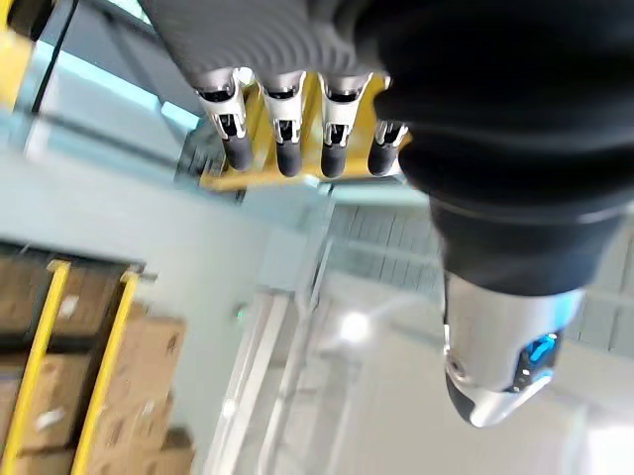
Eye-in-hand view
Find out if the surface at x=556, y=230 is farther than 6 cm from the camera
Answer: yes
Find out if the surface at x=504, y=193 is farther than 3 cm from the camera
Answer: yes
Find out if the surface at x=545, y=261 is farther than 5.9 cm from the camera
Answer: yes
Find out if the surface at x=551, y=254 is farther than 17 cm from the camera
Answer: no
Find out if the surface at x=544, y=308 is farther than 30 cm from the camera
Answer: no
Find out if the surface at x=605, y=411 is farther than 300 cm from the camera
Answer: no
